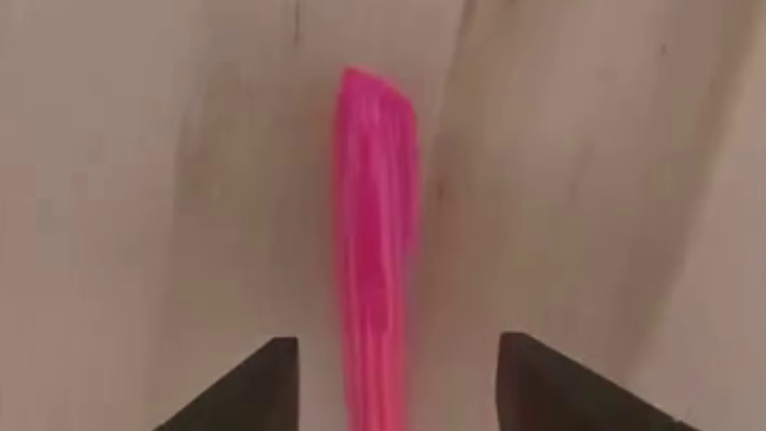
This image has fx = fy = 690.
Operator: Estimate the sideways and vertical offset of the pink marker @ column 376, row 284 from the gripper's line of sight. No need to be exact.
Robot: 3 mm left, 5 mm up
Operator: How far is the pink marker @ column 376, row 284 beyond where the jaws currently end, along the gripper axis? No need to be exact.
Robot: Approx. 18 mm
